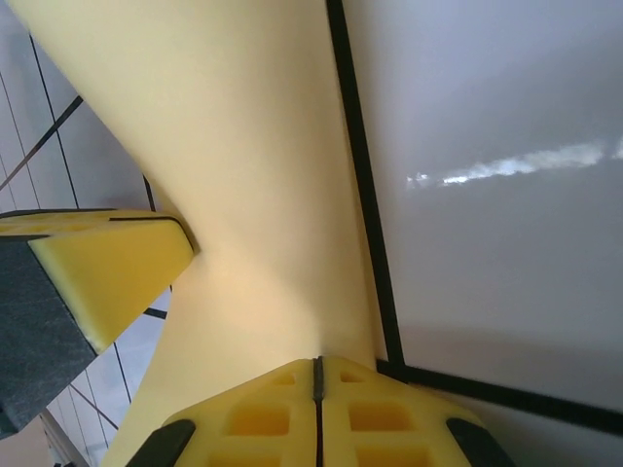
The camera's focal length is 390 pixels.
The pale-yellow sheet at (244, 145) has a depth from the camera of 3.7 inches.
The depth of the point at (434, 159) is 2.5 inches.
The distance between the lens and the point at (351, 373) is 3.2 inches.
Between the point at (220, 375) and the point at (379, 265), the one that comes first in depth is the point at (379, 265).
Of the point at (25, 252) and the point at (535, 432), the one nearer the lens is the point at (535, 432).
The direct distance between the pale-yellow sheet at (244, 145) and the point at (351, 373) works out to 2.3 inches.
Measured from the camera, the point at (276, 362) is 4.3 inches away.
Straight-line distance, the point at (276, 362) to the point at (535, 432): 2.6 inches.
